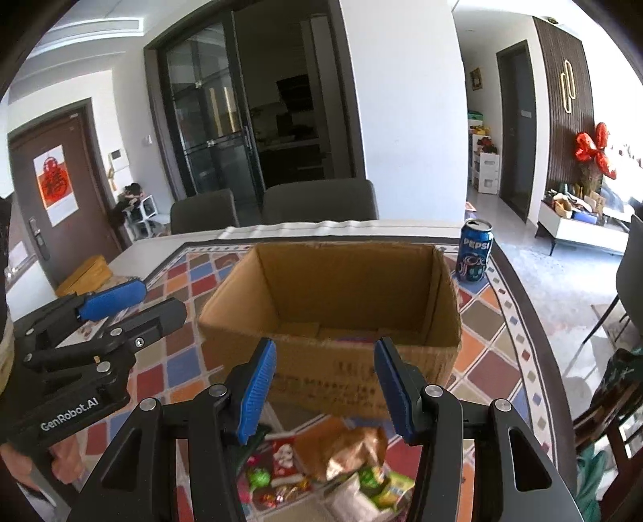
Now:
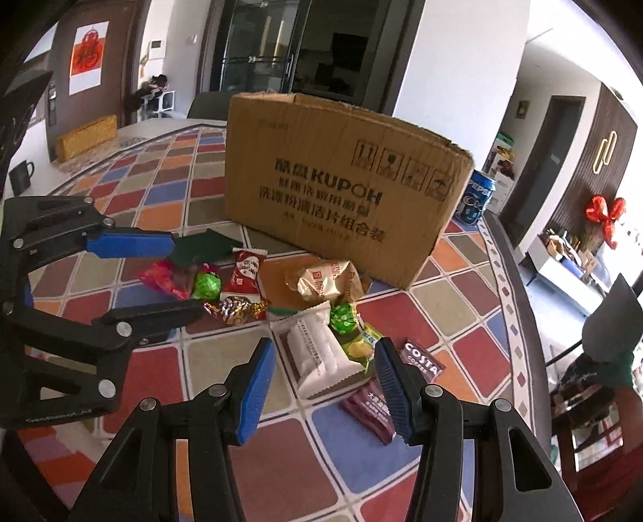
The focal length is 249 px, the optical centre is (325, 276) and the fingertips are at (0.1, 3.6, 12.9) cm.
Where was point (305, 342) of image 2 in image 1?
[344, 512]
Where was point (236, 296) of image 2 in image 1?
[284, 484]
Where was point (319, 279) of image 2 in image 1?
[342, 462]
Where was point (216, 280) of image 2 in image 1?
[264, 476]
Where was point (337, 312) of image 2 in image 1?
[364, 479]
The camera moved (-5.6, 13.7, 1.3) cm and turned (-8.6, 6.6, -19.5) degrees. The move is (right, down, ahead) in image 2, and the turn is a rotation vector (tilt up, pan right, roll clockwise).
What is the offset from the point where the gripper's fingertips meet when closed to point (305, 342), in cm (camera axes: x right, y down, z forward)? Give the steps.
Match in image 1: (344, 512)
Lens distortion: too large to triangulate
Depth by eye ≈ 16.2 cm
Right of the camera = (x - centre x) * depth / focal length = (305 - 325) * 16.2 / 249 = -1.3 cm
Down from the camera = (y - centre y) * depth / focal length = (342 - 276) * 16.2 / 249 = 4.3 cm
From the fingertips = (right, down, depth) - fingertips = (-1.3, 4.3, 16.2) - (0.1, 3.6, 12.9) = (-1.4, 0.7, 3.3) cm
Is that point where the fingertips would close? no
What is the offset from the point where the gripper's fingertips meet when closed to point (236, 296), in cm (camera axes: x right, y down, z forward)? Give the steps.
Match in image 1: (284, 484)
Lens distortion: too large to triangulate
Depth by eye ≈ 18.4 cm
Right of the camera ≈ -6.8 cm
Down from the camera ≈ 1.6 cm
From the fingertips = (right, down, depth) - fingertips = (-6.8, 1.6, 18.4) - (0.1, 3.6, 12.9) = (-6.9, -2.0, 5.5) cm
Is that point where the fingertips would close? no
